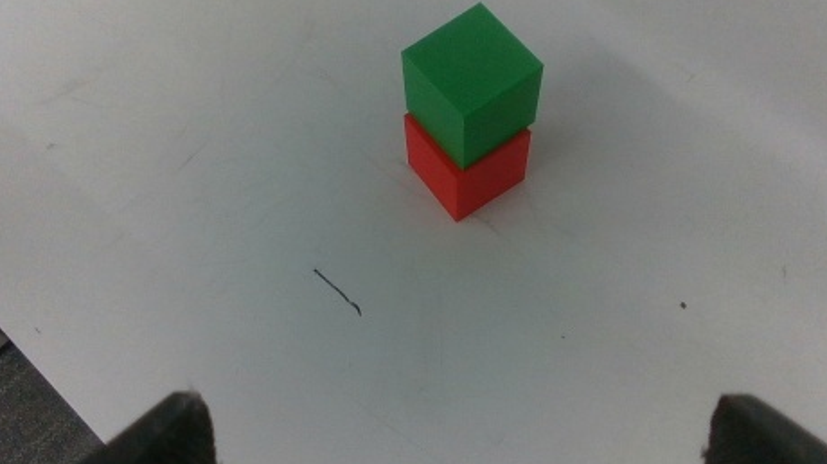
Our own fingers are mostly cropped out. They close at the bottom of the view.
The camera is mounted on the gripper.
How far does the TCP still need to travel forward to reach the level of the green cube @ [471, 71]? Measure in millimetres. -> 287 mm.
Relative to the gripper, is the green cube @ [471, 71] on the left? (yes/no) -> no
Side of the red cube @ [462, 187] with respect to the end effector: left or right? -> Right, as far as I can tell.
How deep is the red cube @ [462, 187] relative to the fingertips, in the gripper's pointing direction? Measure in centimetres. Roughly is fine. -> 32 cm along the approach axis.
